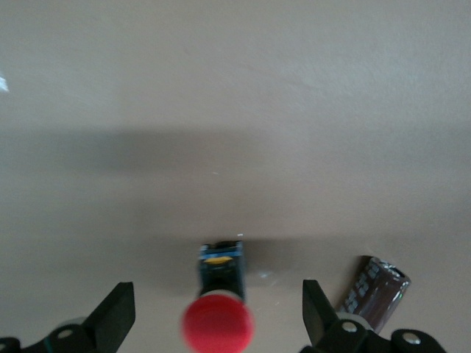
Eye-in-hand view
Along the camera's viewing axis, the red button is 0.147 m out.
